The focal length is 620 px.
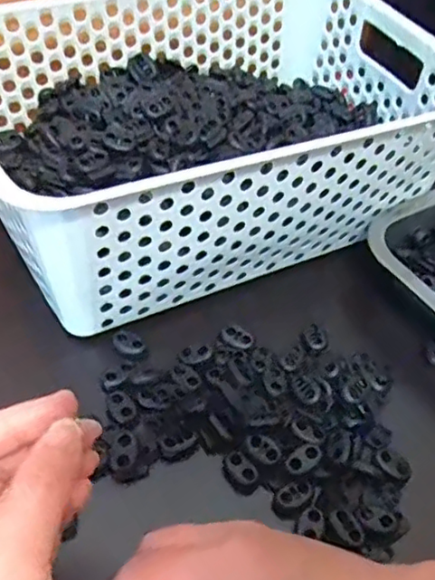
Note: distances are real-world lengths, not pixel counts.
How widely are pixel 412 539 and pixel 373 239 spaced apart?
209mm

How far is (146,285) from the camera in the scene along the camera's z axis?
36.3cm

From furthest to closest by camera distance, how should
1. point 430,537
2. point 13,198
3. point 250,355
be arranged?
point 430,537 → point 250,355 → point 13,198

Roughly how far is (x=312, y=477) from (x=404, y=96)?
1.005ft

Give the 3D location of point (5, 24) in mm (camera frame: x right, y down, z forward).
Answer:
(-143, -180, 444)

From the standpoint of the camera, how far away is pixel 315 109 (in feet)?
1.617

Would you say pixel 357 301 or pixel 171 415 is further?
pixel 357 301

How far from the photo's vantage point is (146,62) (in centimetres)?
48.5

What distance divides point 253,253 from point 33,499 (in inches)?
8.84

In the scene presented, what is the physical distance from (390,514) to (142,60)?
14.74 inches

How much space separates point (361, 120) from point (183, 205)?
9.55 inches

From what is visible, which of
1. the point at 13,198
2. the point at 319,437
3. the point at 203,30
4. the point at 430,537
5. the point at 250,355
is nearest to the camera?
the point at 13,198

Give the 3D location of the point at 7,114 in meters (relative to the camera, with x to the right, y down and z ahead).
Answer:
(-0.153, -0.128, 0.475)

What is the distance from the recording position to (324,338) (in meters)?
0.382

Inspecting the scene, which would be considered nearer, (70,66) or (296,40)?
(70,66)

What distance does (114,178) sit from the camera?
38.7 centimetres

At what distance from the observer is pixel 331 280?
0.436 metres

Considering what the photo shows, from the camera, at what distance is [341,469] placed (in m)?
0.317

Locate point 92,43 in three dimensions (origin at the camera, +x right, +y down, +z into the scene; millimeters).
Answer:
(-91, -181, 478)

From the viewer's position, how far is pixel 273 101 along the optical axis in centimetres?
49.3

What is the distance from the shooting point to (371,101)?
0.512 m

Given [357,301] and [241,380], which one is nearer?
[241,380]

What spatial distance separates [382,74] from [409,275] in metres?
0.197
